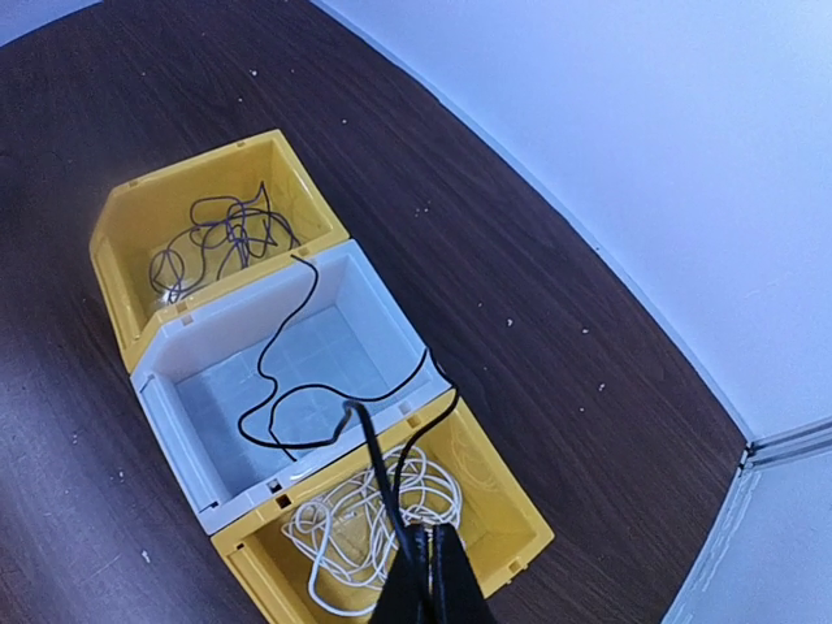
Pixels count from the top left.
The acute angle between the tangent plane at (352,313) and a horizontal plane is 90°.
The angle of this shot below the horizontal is 60°.
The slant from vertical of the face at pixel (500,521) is 4°.
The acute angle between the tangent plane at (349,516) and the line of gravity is 83°.
